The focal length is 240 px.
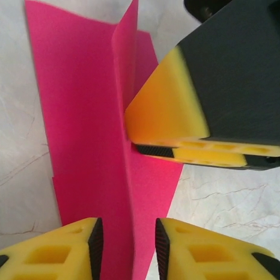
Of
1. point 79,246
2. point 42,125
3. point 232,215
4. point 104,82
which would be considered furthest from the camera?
point 232,215

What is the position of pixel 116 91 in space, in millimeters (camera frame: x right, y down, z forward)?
(-15, -29, 143)

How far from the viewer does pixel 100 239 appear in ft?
0.295

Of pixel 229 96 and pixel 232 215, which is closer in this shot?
pixel 229 96

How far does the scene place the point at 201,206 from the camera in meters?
0.163

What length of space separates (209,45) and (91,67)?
0.076 meters

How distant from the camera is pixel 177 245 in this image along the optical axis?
6.8 cm

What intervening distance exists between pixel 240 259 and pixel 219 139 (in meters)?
0.035

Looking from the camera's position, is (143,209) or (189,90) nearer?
(189,90)

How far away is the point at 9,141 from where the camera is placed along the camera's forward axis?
10.2 centimetres

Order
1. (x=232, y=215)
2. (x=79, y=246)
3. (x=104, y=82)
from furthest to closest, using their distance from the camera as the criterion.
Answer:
(x=232, y=215) → (x=104, y=82) → (x=79, y=246)

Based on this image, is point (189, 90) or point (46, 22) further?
point (46, 22)

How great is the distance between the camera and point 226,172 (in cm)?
19.2

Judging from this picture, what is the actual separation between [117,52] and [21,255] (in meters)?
0.128

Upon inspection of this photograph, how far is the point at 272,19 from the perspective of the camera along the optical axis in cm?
8.2

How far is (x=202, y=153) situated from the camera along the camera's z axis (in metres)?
0.127

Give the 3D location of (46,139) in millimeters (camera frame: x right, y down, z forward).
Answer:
(-46, 0, 112)

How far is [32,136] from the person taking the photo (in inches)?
4.27

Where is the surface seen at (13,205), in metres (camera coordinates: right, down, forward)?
(-0.053, 0.028, 0.095)

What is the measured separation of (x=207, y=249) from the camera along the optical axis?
0.235 ft

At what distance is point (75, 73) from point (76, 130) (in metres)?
0.034

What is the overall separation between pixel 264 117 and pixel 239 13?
3.9cm

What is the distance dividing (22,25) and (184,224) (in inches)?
4.95
